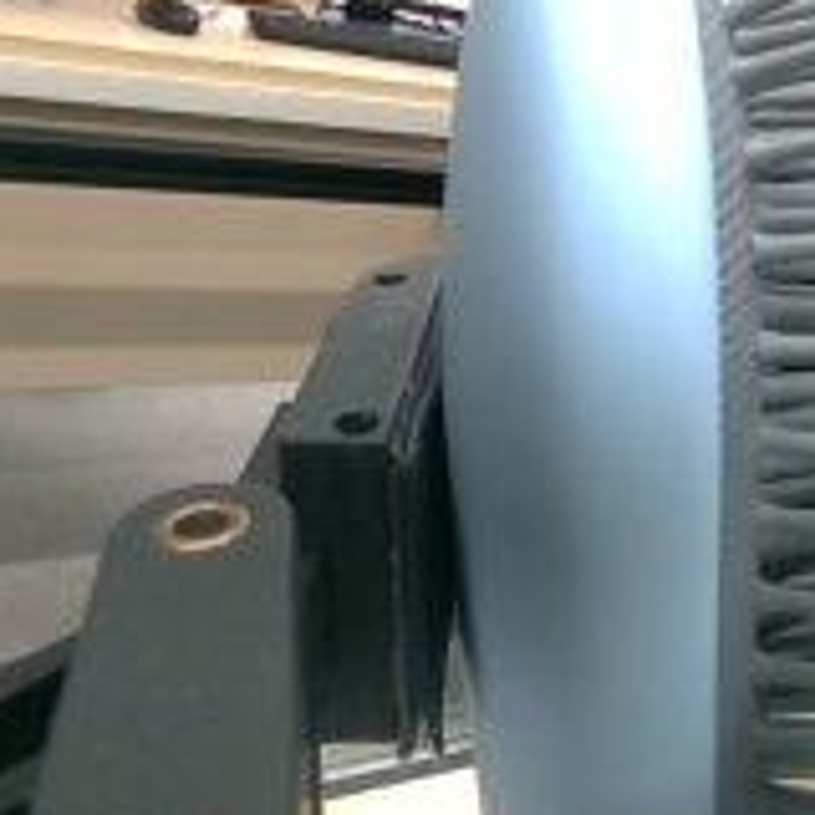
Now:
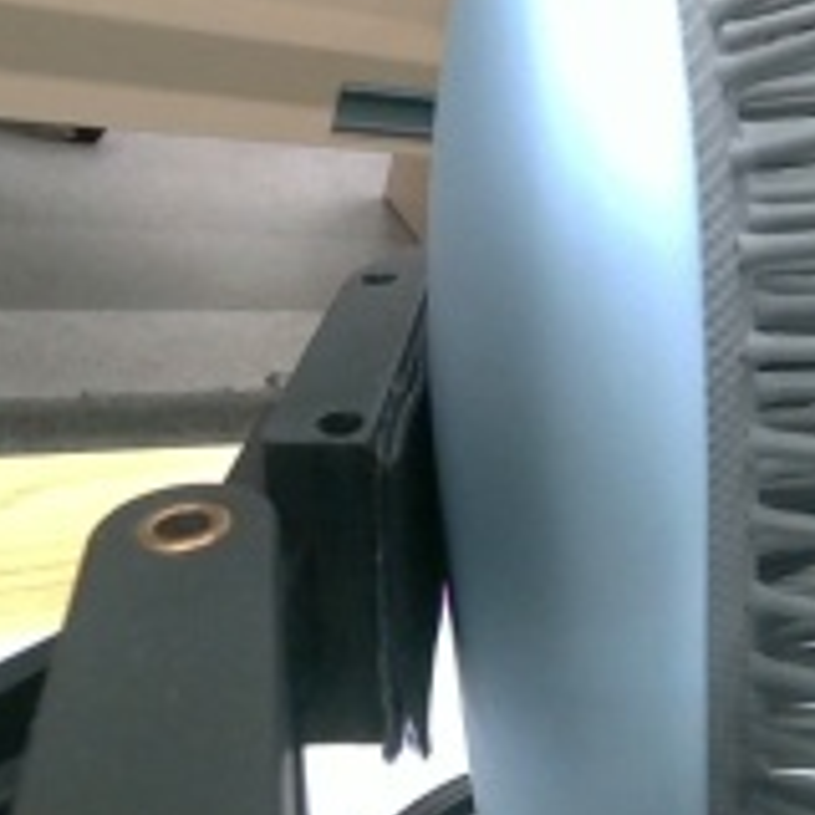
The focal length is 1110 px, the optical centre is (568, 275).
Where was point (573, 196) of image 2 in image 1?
moved
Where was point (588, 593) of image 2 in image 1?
moved
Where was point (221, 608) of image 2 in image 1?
on the gripper
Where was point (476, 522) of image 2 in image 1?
on the gripper
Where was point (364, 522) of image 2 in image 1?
on the gripper
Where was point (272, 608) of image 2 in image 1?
on the gripper
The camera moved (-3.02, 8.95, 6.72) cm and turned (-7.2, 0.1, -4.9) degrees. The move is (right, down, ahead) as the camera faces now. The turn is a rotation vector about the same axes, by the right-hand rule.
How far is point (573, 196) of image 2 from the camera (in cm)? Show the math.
In image 1: it moved, so can't triangulate
Estimated depth ≈ 7.2 cm
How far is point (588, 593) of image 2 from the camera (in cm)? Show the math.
In image 1: it moved, so can't triangulate
Estimated depth ≈ 7.2 cm
